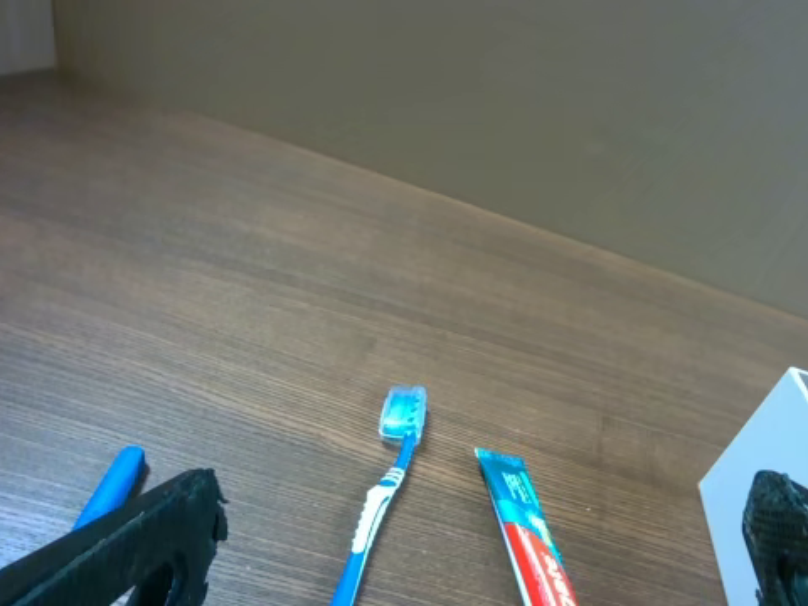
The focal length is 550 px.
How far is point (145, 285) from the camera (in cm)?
35.1
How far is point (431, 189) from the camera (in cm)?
60.2
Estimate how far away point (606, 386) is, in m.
0.406
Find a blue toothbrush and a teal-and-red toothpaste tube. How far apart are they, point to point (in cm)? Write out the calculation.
Blue toothbrush: at (408, 398), depth ≈ 31.6 cm
Teal-and-red toothpaste tube: at (505, 468), depth ≈ 29.7 cm
Gap across the image ≈ 6.6 cm
Depth gap = 31.6 - 29.7 = 1.9 cm
Total distance = √(gap across the image² + depth gap²) = √(6.6² + 1.9²) = 6.9 cm
